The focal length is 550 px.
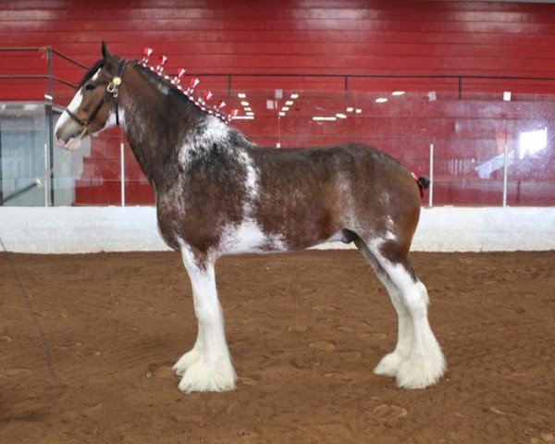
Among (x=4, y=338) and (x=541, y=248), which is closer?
(x=4, y=338)

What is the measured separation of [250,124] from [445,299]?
4.22 m

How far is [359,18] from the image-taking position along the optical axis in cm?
1352

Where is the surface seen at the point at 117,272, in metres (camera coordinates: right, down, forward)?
(-2.02, 0.64, 6.98)

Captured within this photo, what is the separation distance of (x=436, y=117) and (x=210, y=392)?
698 centimetres

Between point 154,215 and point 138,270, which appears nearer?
point 138,270

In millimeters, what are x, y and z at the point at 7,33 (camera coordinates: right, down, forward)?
(-6486, -4528, 13336)

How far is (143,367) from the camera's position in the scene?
371 centimetres

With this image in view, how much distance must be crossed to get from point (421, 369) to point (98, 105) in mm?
2559

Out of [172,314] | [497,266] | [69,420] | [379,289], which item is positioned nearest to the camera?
[69,420]

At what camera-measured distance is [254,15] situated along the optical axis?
532 inches

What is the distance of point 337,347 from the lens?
13.5 ft

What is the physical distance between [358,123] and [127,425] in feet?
22.4

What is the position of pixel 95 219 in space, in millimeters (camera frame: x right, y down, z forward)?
(-2776, -35, 8469)

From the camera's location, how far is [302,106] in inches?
343

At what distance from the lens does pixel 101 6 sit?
13.4 m

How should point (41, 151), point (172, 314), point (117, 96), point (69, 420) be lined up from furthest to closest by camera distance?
1. point (41, 151)
2. point (172, 314)
3. point (117, 96)
4. point (69, 420)

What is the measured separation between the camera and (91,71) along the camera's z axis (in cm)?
346

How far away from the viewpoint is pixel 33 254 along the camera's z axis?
823 centimetres

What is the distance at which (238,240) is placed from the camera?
128 inches

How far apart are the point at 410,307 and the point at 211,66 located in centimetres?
1120

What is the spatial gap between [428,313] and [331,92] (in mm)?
4755
